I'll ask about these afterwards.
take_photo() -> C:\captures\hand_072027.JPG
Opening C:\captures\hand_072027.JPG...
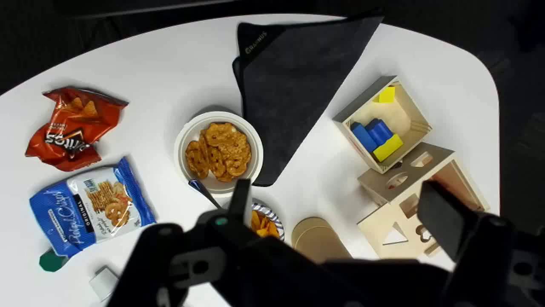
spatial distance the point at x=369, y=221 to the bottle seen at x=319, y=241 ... 96 mm
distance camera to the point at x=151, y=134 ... 583 mm
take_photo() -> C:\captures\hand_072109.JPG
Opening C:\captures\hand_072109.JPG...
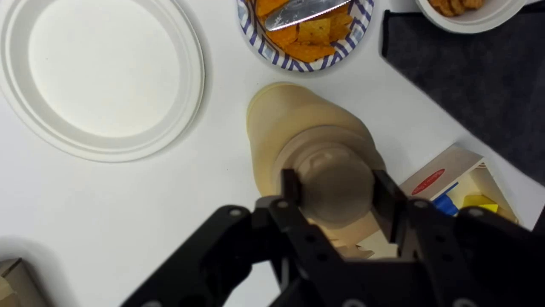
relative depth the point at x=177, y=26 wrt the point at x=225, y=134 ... -54 mm
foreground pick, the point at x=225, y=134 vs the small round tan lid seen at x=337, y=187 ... The small round tan lid seen at x=337, y=187
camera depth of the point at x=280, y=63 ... 353 mm
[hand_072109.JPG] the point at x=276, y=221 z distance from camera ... 114 mm
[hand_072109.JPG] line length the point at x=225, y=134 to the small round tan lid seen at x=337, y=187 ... 273 mm
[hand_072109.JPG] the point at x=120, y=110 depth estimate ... 383 mm
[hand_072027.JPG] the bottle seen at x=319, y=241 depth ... 567 mm
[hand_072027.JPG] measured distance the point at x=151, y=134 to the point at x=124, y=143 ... 53 mm
